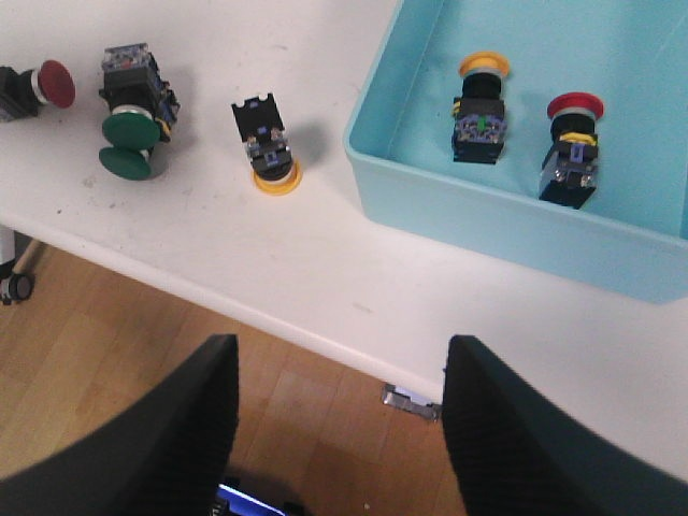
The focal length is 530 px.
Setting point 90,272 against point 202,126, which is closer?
point 202,126

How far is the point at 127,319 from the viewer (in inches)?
44.79

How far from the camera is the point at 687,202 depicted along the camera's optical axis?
38.7cm

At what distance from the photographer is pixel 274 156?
36.4 cm

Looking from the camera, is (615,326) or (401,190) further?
(615,326)

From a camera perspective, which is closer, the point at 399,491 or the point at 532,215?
the point at 532,215

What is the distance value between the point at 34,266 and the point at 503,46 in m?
1.134

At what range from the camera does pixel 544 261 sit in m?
0.363

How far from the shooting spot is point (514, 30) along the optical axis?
0.456 metres

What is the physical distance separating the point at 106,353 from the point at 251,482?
0.402 m

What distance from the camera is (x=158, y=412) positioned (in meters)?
0.081

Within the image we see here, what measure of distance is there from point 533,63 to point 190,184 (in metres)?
0.298

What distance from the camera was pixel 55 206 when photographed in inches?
16.33

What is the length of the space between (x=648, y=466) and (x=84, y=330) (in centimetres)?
122.8

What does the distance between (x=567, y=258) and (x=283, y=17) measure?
1.058ft

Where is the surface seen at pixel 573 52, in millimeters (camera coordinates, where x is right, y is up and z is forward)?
(194, 161, 446)

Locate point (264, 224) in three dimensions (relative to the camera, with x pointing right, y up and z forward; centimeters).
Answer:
(-5.8, 1.6, 40.2)

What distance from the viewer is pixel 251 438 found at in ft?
3.414

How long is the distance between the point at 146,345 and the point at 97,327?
0.120 m

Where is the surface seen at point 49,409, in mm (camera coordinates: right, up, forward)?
(-587, -330, 1078)

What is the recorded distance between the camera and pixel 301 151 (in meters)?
0.426

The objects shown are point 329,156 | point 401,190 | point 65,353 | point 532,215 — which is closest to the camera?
point 532,215

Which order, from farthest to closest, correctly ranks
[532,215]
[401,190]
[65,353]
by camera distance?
[65,353] → [401,190] → [532,215]
